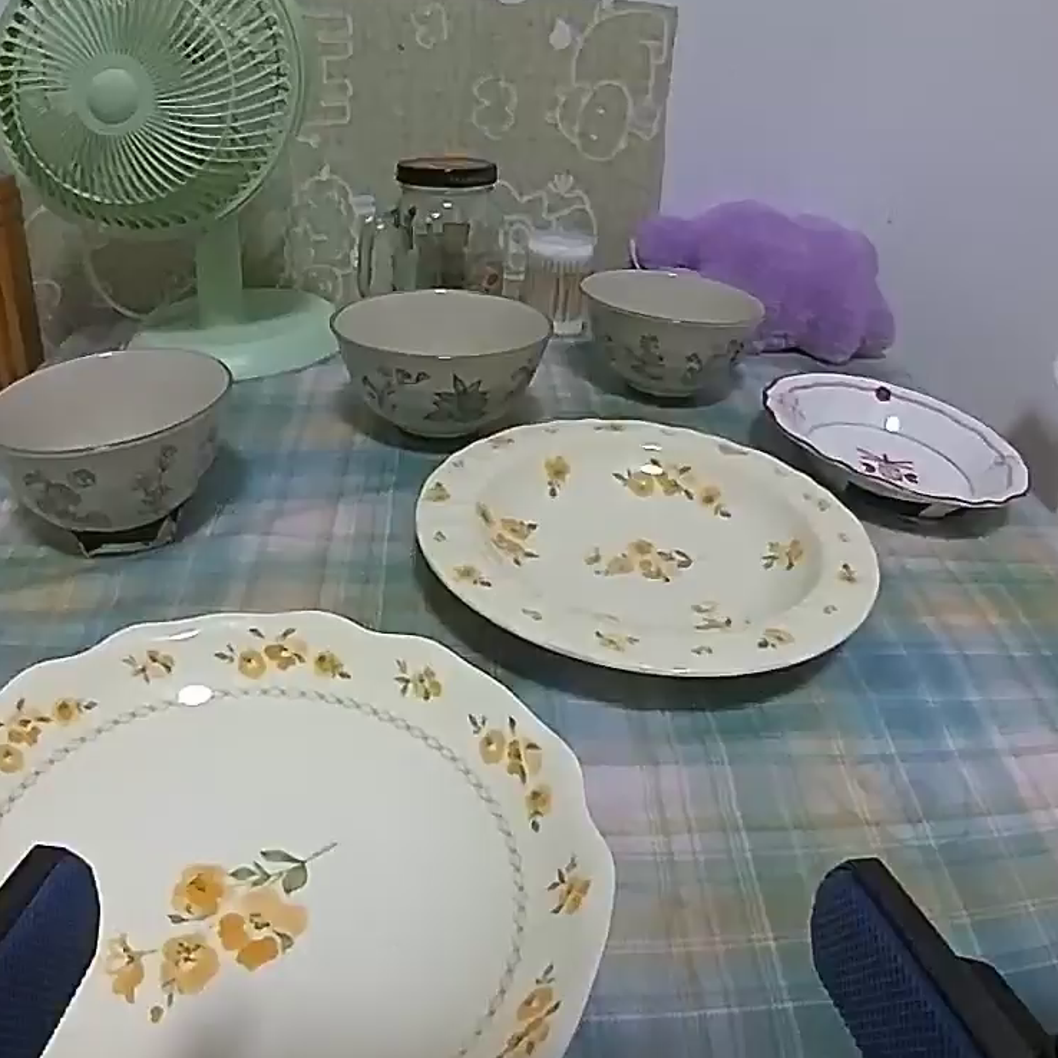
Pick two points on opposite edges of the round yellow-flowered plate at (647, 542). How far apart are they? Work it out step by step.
Actual size ≈ 20.0 cm
Edge pixels: (416, 511), (879, 588)
Size in pixels = sqrt((879 - 416)^2 + (588 - 511)^2) = 469 px
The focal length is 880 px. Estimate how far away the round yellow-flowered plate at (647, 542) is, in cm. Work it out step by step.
Depth = focal length * actual size / size in pixels = 880 * 20.0 / 469 = 37.5 cm
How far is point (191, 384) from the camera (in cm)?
42.3
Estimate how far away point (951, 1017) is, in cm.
7.2
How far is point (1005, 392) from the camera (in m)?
0.782
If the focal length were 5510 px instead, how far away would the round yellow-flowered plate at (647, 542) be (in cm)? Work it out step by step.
Depth = focal length * actual size / size in pixels = 5510 * 20.0 / 469 = 235.0 cm
